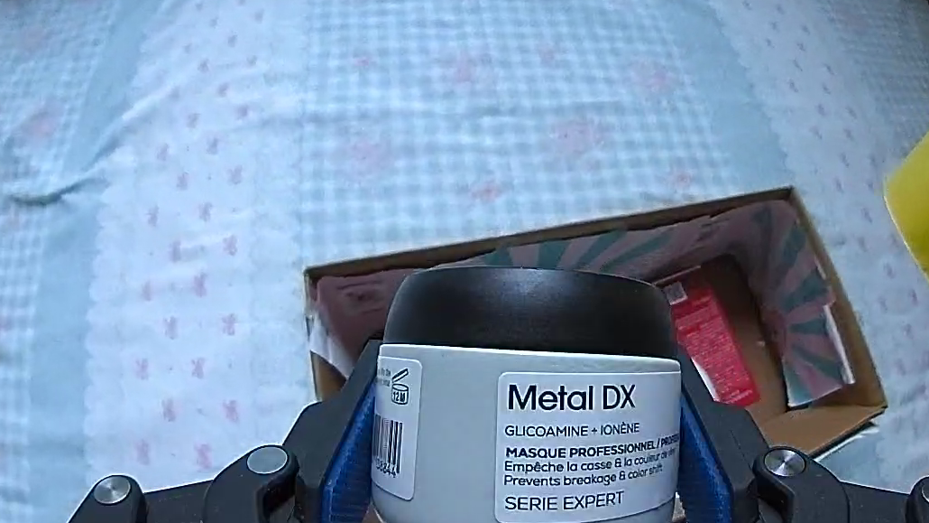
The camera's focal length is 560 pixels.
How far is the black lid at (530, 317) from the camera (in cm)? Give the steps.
True size ≈ 1.3 cm
Edge pixels: (529, 350), (533, 269)
Size in the image = √((533 - 529)² + (350 - 269)²) = 81 px
Distance = focal length · true size / size in the image = 560 · 1.3 / 81 = 9.0 cm
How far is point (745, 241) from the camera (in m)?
0.391
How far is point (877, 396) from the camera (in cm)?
28.1
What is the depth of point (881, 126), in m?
0.521
